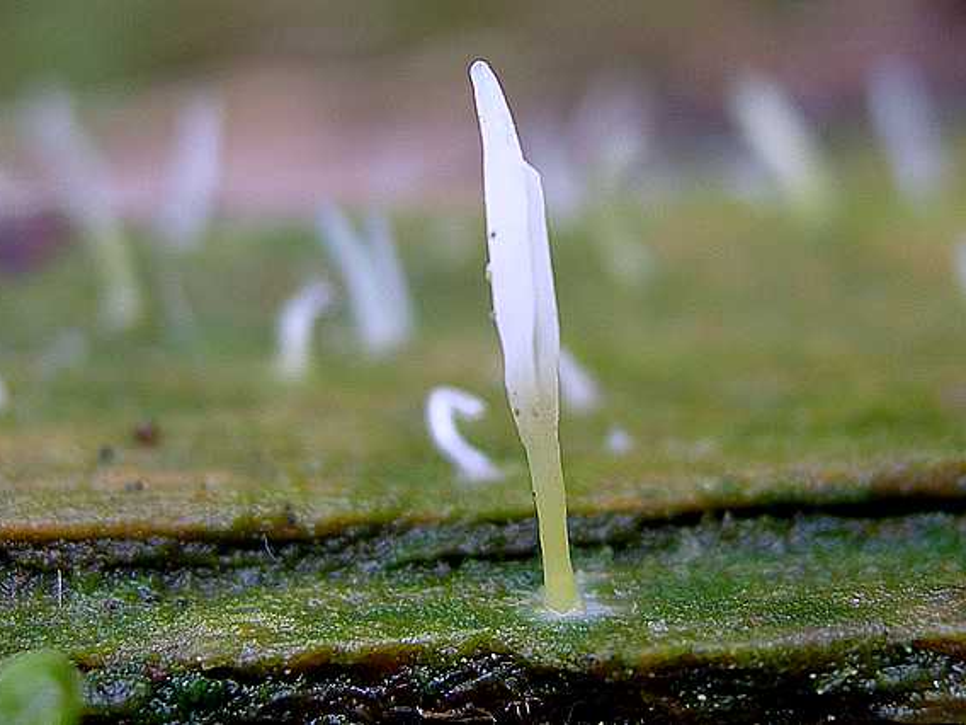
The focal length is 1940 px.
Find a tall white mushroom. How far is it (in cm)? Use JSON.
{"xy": [526, 322], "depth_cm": 4.2}
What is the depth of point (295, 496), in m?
0.048
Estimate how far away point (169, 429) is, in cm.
5.4
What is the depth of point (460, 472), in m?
0.050
